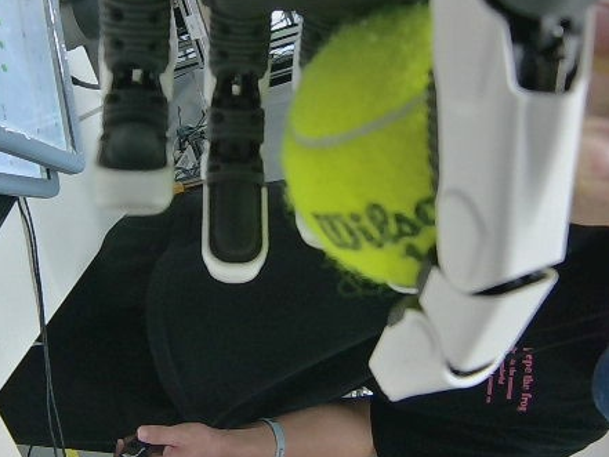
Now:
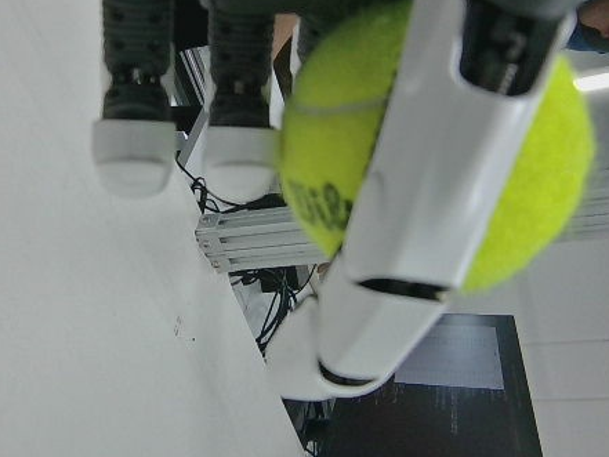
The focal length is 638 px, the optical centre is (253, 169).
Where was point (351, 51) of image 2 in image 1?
moved
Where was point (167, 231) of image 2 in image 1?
out of view
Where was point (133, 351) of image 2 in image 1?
out of view
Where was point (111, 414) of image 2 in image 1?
out of view
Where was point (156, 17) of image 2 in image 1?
on the gripper
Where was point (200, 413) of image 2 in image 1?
out of view
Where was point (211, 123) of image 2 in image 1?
moved
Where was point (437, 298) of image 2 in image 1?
on the gripper
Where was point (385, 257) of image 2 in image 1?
moved
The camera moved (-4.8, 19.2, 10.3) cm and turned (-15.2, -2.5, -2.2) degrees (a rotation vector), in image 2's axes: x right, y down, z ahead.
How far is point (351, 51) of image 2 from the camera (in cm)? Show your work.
Same point in image 1: it moved, so can't triangulate
Depth by eye: about 10.7 cm
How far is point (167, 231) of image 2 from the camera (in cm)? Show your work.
Same point in image 1: out of view, so can't triangulate
Depth by eye: about 66.5 cm
